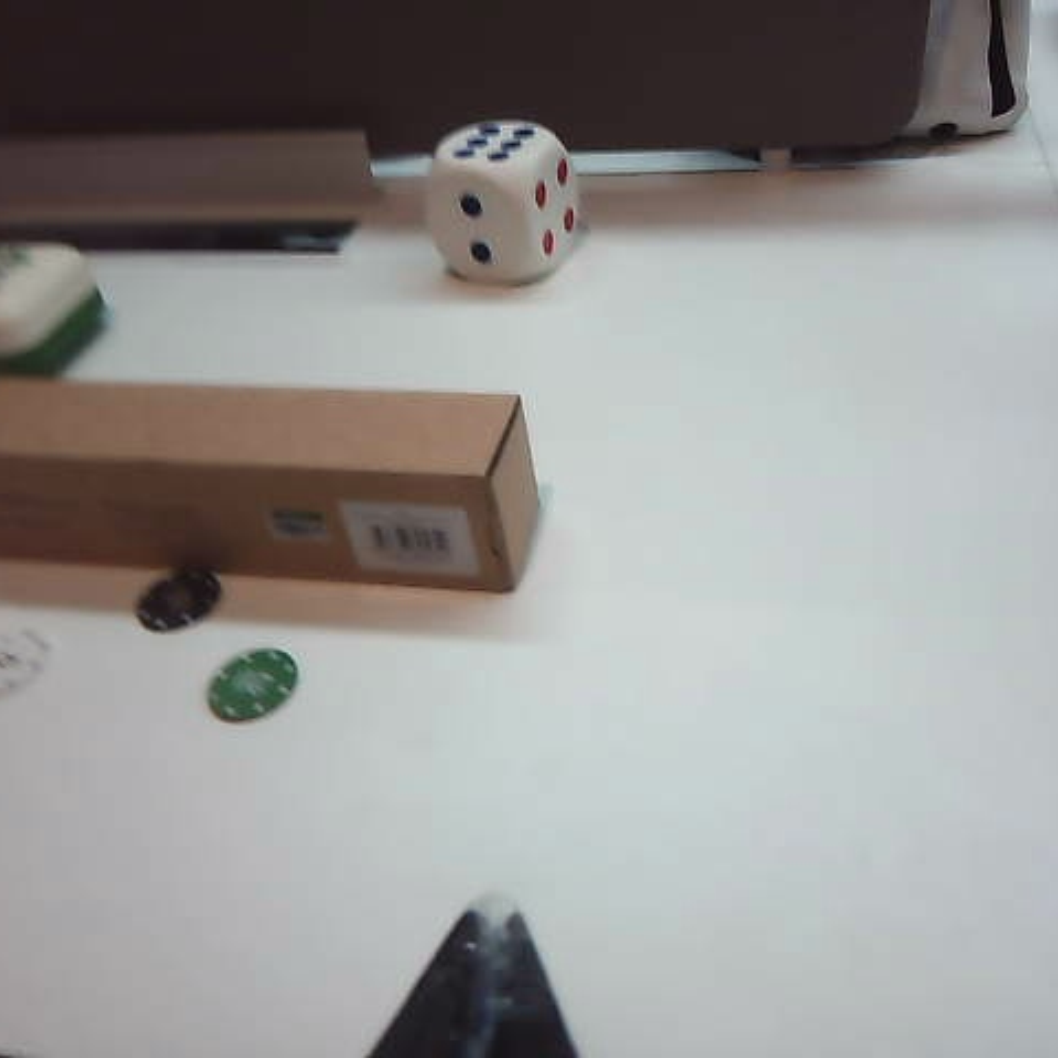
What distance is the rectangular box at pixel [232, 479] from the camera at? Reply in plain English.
Looks like 451 millimetres.
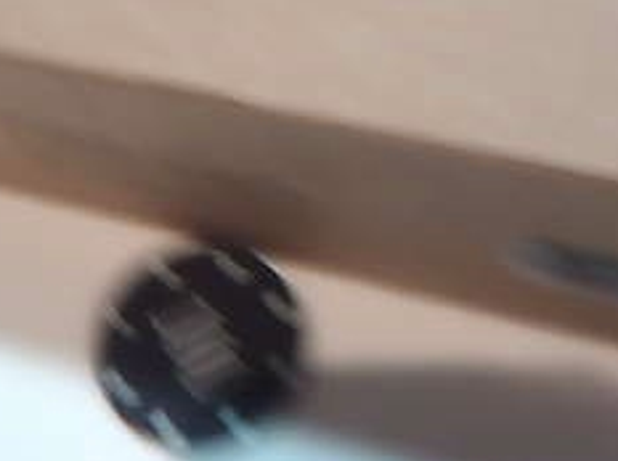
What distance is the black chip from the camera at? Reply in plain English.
Looks like 214 millimetres.
